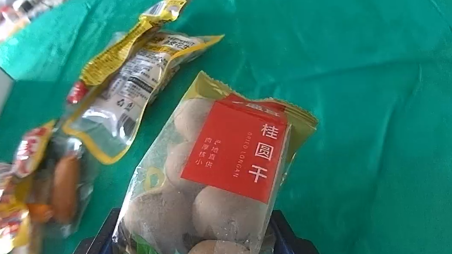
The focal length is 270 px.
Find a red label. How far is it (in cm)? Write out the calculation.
Position in the image: (239, 144)
Edges: (200, 131), (280, 156)
Span in pixels = √((280 − 200)² + (156 − 131)²) = 84 px
Actual span ≈ 3.3 cm
Depth = focal length × actual span / span in pixels = 270 × 3.3 / 84 = 10.6 cm
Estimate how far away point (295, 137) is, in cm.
11.4
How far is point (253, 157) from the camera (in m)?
0.098
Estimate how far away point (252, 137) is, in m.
0.103
